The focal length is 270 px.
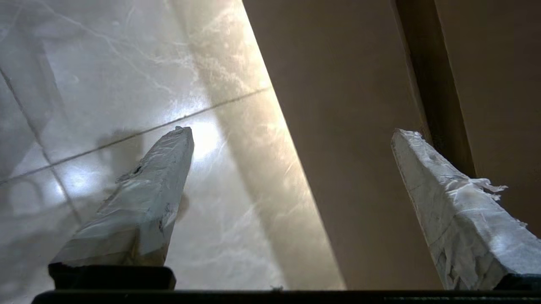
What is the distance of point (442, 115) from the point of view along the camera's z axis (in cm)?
20.3

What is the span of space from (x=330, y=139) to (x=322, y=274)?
524 millimetres

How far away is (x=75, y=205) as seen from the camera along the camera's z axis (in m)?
0.527

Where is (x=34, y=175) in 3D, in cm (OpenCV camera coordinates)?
(-44.4, 4.2, 50.5)

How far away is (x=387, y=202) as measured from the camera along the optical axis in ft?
0.996

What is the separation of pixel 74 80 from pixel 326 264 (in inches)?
28.50

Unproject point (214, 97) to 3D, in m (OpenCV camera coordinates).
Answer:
(-0.131, -0.125, 0.612)

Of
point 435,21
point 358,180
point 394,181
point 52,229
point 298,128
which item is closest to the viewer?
point 435,21

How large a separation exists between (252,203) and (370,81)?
467mm

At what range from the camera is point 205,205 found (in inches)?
24.27

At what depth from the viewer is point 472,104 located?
0.177m

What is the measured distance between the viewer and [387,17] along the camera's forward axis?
20.9cm

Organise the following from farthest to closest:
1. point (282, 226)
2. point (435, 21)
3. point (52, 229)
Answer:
point (282, 226) → point (52, 229) → point (435, 21)

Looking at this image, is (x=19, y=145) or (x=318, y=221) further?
(x=318, y=221)

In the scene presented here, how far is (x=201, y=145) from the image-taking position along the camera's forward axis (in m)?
0.610

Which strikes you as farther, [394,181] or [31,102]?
[31,102]

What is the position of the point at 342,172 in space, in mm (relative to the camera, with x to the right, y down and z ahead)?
(92, 25, 362)

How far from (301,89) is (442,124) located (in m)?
0.194

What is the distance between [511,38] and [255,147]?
1.760 ft

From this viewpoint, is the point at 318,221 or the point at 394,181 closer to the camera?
the point at 394,181

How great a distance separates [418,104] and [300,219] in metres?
0.535

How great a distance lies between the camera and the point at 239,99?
0.633 meters

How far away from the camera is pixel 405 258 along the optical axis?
12.47 inches
